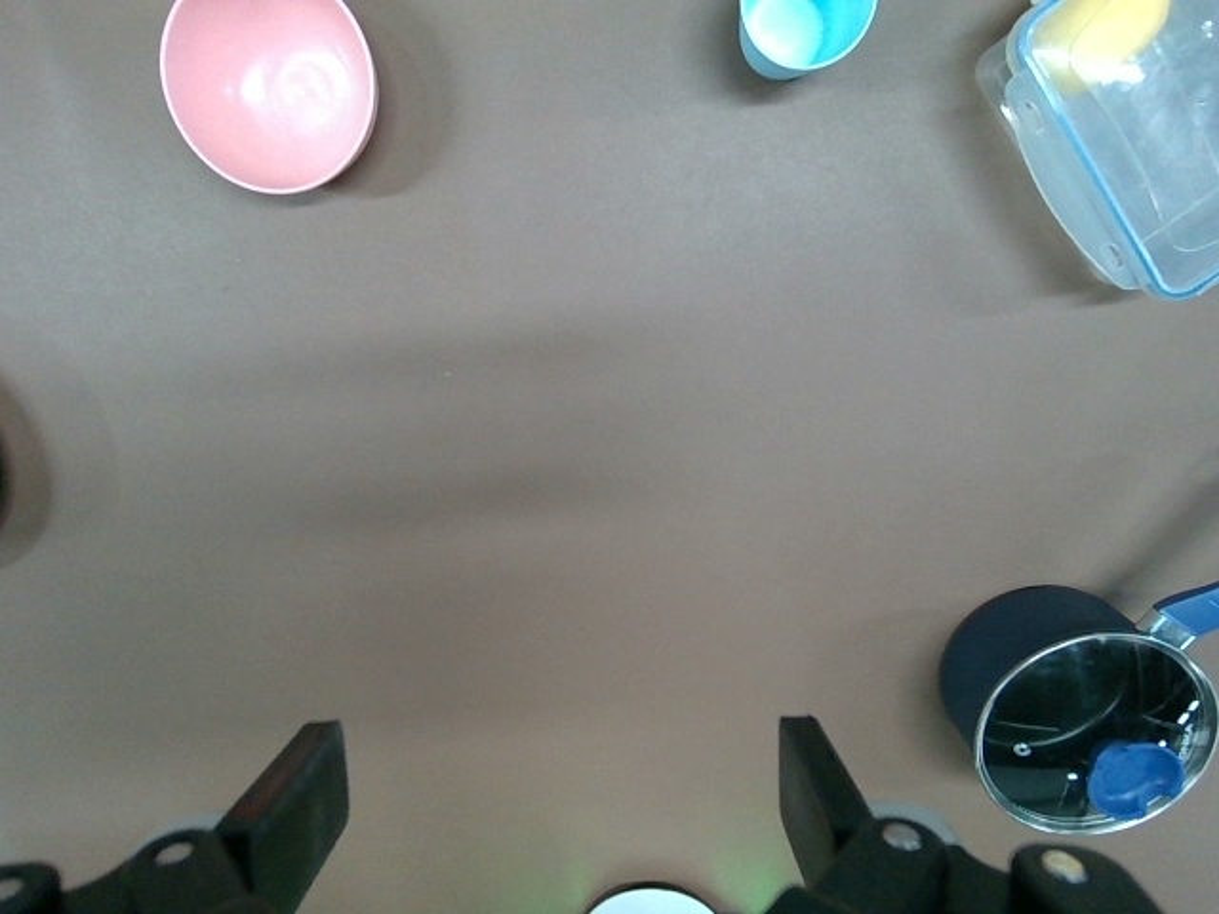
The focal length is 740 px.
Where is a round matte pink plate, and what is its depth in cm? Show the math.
Position in the image: (269, 80)
Opposite edges: (166, 97), (376, 97)
Size in pixels = 376 - 166 = 210 px
Actual size ≈ 14.0 cm
Depth = focal length × actual size / size in pixels = 740 × 14.0 / 210 = 49.3 cm
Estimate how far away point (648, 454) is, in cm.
57.9
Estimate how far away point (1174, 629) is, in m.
0.530
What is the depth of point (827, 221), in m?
0.528
